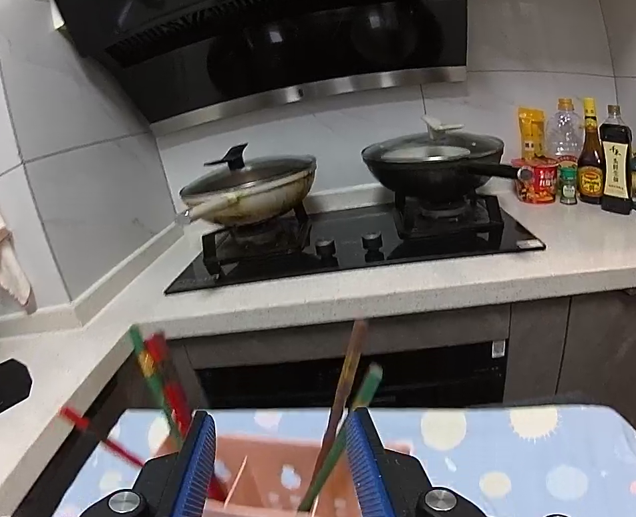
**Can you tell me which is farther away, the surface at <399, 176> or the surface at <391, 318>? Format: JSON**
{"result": "surface at <399, 176>"}

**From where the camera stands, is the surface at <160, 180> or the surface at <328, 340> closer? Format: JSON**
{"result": "surface at <328, 340>"}

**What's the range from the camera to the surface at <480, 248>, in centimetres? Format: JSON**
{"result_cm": 73.1}

